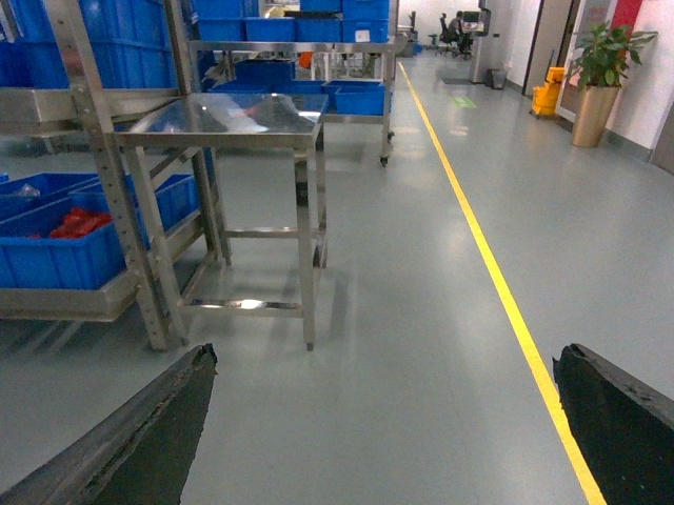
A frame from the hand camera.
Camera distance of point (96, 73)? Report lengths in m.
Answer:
1.062 m.
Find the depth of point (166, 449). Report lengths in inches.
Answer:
3.1 in.
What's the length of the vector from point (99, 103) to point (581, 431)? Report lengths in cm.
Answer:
127.8 cm.
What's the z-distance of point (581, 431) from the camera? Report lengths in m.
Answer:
0.091 m.
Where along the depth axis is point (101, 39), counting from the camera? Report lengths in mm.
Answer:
1322 mm.
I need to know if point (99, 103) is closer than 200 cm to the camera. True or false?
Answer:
True.
